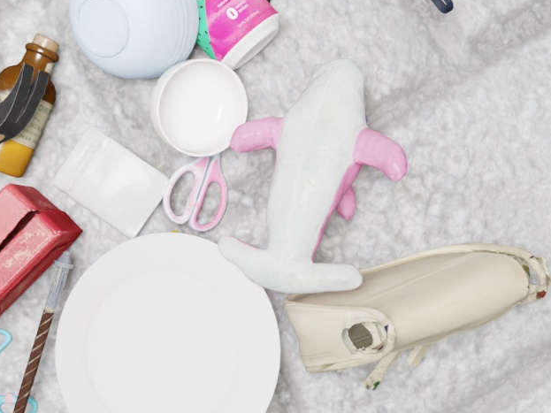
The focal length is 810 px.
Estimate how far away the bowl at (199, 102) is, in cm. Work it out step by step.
Edges: (198, 58), (198, 157)
Actual size ~ 10.6 cm
Size in pixels = 157 - 58 = 99 px
Depth = focal length * actual size / size in pixels = 810 * 10.6 / 99 = 86.7 cm
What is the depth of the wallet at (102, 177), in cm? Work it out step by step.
Edges: (70, 152), (154, 210)
Actual size ~ 11.4 cm
Size in pixels = sqrt((154 - 70)**2 + (210 - 152)**2) = 102 px
Depth = focal length * actual size / size in pixels = 810 * 11.4 / 102 = 90.5 cm
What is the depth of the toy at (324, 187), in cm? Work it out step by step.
Edges: (334, 60), (333, 291)
Actual size ~ 24.5 cm
Size in pixels = sqrt((334 - 333)**2 + (291 - 60)**2) = 231 px
Depth = focal length * actual size / size in pixels = 810 * 24.5 / 231 = 85.9 cm
